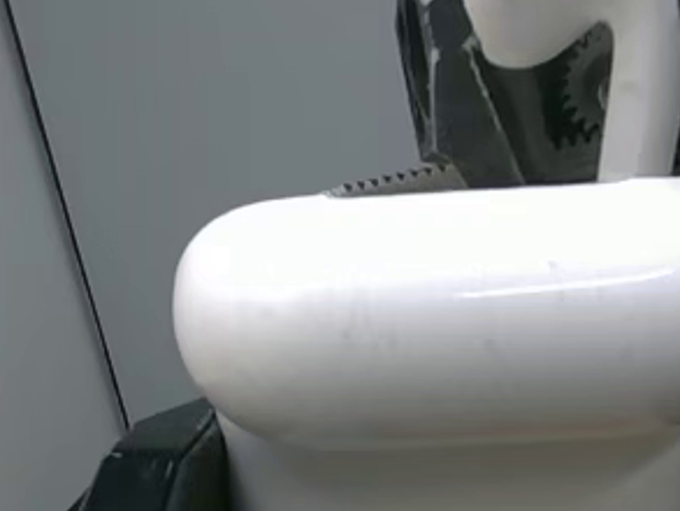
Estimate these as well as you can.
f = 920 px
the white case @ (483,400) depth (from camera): 7.1 centimeters
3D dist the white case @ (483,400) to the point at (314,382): 1.3 centimeters
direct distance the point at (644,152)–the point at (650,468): 3.0 centimeters
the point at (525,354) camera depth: 7.0 centimeters
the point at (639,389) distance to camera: 7.0 centimeters
